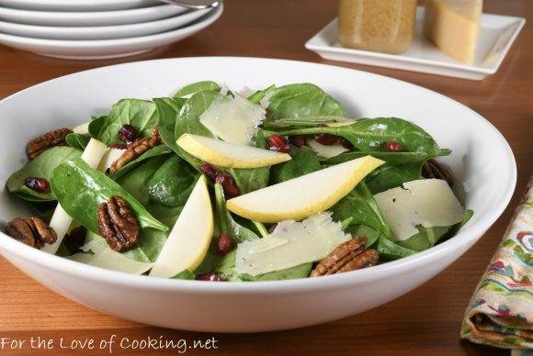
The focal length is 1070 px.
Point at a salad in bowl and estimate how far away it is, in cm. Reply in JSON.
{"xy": [236, 187], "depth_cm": 51.4}
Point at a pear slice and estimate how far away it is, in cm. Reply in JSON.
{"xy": [302, 193], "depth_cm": 49.5}
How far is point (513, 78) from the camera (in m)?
0.809
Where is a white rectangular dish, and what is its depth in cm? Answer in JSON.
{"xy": [428, 51], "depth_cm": 86.6}
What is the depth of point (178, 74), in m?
0.639
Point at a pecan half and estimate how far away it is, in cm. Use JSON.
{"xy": [346, 258], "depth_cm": 46.5}
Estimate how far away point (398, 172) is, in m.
0.540
